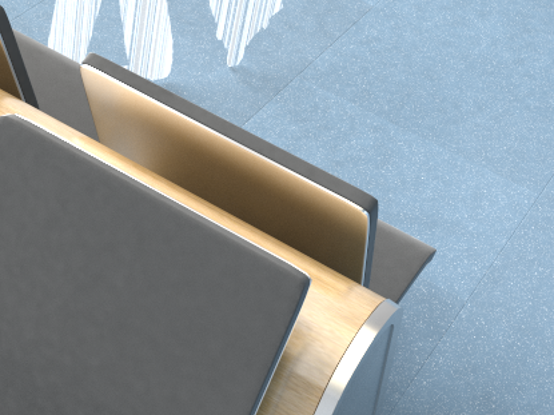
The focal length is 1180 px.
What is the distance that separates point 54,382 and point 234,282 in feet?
1.10

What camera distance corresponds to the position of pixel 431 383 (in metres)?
2.59

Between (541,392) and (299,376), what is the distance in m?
1.21

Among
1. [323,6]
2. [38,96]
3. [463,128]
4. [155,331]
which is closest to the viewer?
[155,331]

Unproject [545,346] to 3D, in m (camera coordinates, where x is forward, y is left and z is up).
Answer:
(2.74, -0.61, -0.32)

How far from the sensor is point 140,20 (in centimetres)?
302

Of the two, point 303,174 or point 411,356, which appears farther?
point 411,356

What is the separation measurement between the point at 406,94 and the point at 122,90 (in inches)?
69.4

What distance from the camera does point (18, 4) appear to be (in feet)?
11.0

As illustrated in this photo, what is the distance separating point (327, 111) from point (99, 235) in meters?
1.74

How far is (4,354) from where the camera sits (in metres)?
1.68

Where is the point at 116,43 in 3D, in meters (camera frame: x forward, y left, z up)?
(3.30, 0.45, 0.46)

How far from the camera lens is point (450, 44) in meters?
3.60

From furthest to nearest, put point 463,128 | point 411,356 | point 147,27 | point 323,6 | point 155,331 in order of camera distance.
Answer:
point 323,6
point 463,128
point 147,27
point 411,356
point 155,331

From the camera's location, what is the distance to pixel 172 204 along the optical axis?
1.53 meters

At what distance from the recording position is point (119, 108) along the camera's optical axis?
177cm

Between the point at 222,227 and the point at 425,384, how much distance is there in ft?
3.89

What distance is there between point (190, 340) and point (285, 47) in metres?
2.00

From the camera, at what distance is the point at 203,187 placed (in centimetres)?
183

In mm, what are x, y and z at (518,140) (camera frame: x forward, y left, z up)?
(3305, -659, 183)

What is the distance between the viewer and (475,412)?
8.38 feet

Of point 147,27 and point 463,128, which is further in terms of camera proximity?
point 463,128

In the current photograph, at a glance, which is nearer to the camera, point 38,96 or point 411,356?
point 38,96
